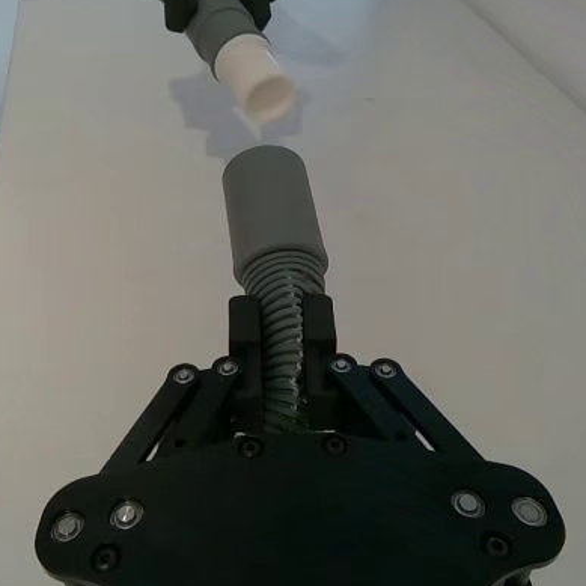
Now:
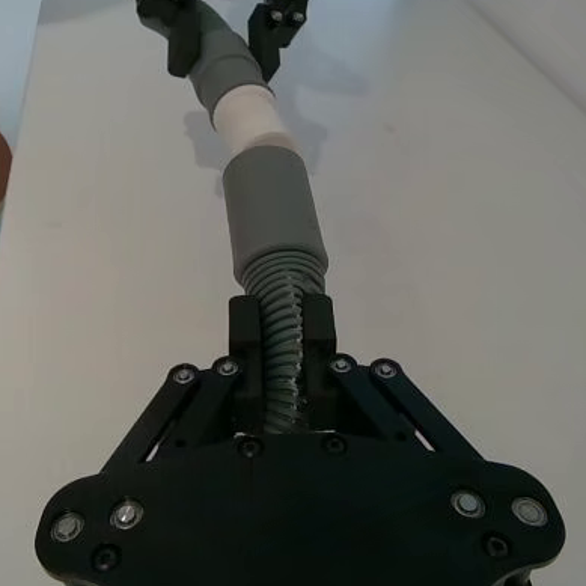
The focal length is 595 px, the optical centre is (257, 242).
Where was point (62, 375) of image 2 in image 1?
[52, 328]
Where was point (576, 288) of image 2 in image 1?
[548, 251]
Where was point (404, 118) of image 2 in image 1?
[384, 92]
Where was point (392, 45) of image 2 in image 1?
[372, 23]
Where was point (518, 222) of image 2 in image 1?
[494, 190]
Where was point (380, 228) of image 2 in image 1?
[360, 195]
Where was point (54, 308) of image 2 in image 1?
[43, 266]
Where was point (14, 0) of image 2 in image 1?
out of view
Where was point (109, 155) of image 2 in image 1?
[94, 124]
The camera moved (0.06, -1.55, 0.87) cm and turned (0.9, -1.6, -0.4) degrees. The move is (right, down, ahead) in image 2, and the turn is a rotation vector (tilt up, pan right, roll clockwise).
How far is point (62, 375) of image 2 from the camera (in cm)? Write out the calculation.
Same point in image 1: (52, 328)
Lens distortion: small
Corrected for the turn = (52, 328) rotated by (-0.9, 1.6, 0.4) degrees = (69, 335)
Parallax in y = 335 - 375 = -40 px
Pixels from centre = 335 - 242 = 93 px
Depth = (focal length * move down - pixels from centre * move ahead) / parallax = (595 * (-1.55) - 93 * 0.87) / (-40) = (-922.25 - 80.91) / (-40) = -1003.16 / (-40) = 25.1 cm
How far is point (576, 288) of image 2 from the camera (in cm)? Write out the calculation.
Same point in image 1: (548, 251)
Lens distortion: small
Corrected for the turn = (548, 251) rotated by (-0.9, 1.6, 0.4) degrees = (569, 263)
Parallax in y = 263 - 288 = -25 px
Pixels from centre = 263 - 242 = 21 px
Depth = (focal length * move down - pixels from centre * move ahead) / parallax = (595 * (-1.55) - 21 * 0.87) / (-25) = (-922.25 - 18.27) / (-25) = -940.52 / (-25) = 37.6 cm
